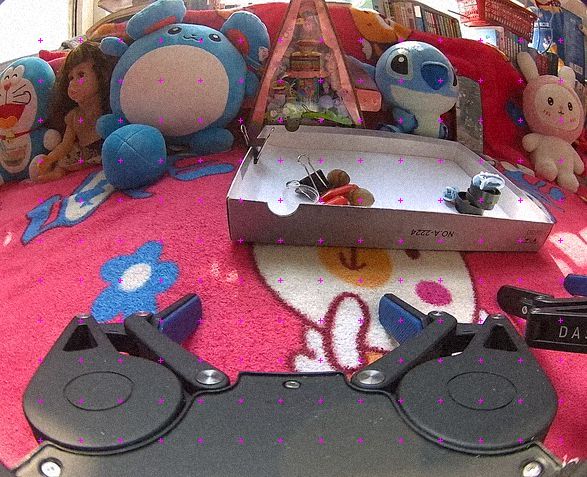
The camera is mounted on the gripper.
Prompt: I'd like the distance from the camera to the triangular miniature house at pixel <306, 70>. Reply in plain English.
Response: It's about 0.339 m away.

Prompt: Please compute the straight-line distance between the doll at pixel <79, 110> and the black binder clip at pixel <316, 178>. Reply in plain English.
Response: They're about 0.393 m apart.

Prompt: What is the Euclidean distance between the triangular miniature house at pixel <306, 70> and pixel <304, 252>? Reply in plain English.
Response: Estimated: 0.285 m.

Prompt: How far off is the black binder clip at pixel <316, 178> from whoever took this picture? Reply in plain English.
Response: 0.249 m.

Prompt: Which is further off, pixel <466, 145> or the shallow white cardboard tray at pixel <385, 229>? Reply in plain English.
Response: Pixel <466, 145>, it's more distant.

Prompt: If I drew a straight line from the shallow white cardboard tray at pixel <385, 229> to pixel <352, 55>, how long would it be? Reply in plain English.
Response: Approximately 0.376 m.

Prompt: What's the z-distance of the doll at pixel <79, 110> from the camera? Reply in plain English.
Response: 0.306 m.

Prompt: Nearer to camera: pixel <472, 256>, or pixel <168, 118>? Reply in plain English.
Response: Pixel <472, 256> is in front.

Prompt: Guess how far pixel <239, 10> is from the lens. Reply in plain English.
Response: It's 0.341 m away.

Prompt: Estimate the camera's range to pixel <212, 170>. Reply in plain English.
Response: Roughly 0.301 m.

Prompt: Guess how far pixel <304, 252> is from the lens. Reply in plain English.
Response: About 0.188 m from the camera.

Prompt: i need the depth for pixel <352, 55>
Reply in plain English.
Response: Around 0.398 m.

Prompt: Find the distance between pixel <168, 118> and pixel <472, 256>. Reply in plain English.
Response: My estimate is 0.368 m.

